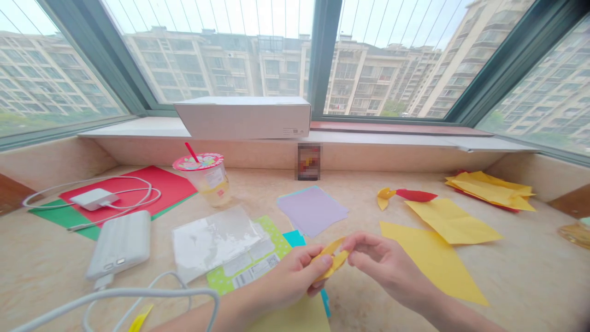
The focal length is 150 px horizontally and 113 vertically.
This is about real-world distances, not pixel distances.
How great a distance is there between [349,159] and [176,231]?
0.564 metres

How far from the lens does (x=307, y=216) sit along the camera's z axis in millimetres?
378

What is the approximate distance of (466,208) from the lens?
0.422m

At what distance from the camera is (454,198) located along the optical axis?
461 mm

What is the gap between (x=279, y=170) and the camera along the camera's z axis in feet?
1.861

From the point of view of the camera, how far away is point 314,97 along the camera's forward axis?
0.636 meters

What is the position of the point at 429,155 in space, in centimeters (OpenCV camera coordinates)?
(48.5, -4.0, 55.5)

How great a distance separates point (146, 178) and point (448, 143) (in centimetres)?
107.9

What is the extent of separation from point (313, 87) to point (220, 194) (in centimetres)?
63.5

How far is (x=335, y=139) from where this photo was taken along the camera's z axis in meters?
0.533

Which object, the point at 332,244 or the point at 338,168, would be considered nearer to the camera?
the point at 332,244

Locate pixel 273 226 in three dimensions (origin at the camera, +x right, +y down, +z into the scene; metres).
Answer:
(-0.068, 0.197, 0.341)

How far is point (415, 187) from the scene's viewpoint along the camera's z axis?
1.669 feet

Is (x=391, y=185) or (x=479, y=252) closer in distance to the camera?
(x=479, y=252)

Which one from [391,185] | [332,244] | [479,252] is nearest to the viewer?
[332,244]

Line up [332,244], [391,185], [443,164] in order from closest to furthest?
[332,244]
[391,185]
[443,164]

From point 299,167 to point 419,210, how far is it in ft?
1.286

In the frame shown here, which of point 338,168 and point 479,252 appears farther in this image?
point 338,168

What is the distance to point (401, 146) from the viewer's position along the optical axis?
530mm

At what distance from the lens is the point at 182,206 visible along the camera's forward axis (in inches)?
15.26

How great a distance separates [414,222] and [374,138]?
0.367 m

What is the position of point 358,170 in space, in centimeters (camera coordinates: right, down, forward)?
(23.1, 3.7, 60.4)

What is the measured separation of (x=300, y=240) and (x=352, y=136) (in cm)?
47.7
